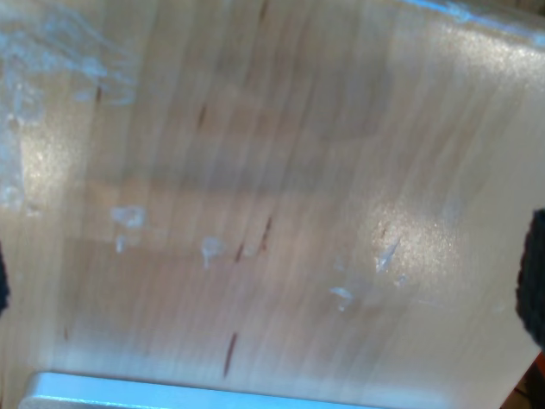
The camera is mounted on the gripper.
> Give the depth of point (131, 351) relative to the camera. (in millimeters)
About 126 mm
> Which of point (34, 200) and point (300, 386) is at the greater distance from the camera?
Point (300, 386)
> is point (354, 128) nearer to camera compared to point (308, 332)
Yes
> Quick one: depth of point (313, 191) (millimeters)?
About 108 mm
> How far away from the viewer does point (397, 241) sit (millimeters)?
About 116 mm
> How far is point (313, 191) located from point (308, 332) (millimeters)?
About 39 mm
